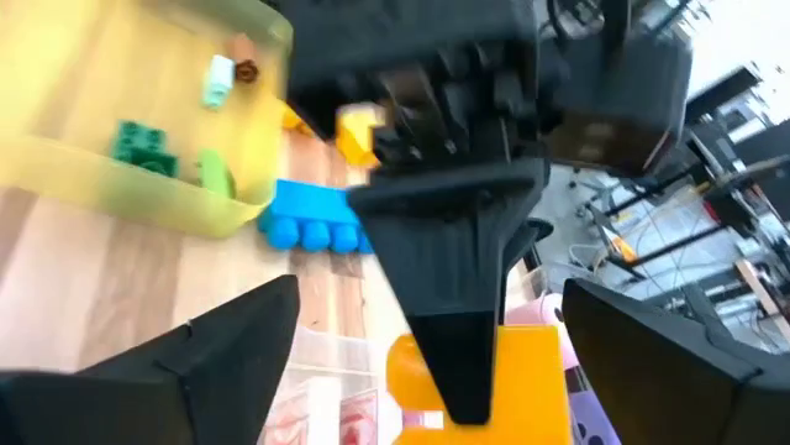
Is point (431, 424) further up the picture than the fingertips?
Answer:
No.
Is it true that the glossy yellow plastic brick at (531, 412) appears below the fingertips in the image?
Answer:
Yes.
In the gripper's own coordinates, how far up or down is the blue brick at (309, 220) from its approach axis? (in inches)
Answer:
Down 2.7 inches.
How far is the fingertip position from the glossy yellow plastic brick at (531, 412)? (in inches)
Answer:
2.1 inches.
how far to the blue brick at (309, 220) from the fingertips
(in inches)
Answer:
10.5 inches.
